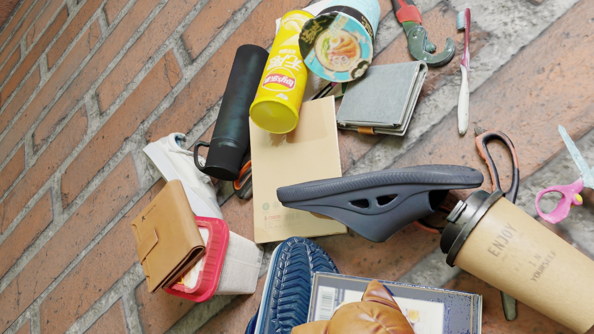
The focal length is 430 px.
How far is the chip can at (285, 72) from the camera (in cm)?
66.3
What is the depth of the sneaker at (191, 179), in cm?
77.0
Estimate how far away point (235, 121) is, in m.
0.710
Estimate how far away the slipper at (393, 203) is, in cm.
52.0
